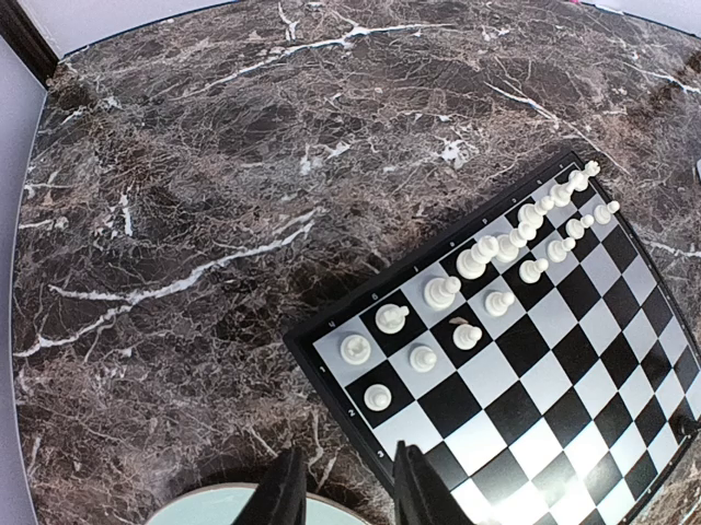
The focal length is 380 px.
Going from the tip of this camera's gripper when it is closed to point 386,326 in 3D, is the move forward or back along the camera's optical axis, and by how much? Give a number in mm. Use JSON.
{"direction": "forward", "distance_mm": 132}

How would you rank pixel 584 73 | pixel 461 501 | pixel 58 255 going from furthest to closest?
pixel 584 73, pixel 58 255, pixel 461 501

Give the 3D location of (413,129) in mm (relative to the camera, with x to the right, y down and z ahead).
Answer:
(59, -109, 288)

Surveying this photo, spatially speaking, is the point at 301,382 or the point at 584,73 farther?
the point at 584,73

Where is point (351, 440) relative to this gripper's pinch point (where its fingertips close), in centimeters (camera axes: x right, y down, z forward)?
(0.3, 5.2, 11.8)

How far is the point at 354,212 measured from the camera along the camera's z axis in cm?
26.7

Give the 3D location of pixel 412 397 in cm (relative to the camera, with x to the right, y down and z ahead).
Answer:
(4.3, 8.1, 21.6)

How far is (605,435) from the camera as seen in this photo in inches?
8.07

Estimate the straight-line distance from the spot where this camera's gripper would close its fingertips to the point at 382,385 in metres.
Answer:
0.129

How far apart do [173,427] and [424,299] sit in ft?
0.621

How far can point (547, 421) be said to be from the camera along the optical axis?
8.27 inches

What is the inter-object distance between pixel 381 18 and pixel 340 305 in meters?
0.299

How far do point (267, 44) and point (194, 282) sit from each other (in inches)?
9.31

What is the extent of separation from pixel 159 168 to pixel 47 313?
154 mm

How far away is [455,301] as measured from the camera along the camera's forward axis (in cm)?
23.2

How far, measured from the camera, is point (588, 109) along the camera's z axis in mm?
305

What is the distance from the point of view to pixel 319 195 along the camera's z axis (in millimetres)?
271

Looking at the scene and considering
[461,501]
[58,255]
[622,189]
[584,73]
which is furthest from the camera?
[584,73]

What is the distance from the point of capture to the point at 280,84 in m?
0.301

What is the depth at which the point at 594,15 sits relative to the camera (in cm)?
36.1

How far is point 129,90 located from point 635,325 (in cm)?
49.5

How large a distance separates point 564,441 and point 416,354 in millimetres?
126

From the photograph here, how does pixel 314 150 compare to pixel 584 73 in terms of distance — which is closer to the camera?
pixel 314 150

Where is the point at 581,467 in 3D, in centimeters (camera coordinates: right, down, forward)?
(16.8, 14.3, 19.9)

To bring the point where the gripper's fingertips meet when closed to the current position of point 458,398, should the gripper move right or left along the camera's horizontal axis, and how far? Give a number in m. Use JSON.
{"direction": "right", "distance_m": 0.070}

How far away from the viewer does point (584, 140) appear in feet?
0.963

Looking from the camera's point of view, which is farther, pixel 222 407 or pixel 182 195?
pixel 182 195
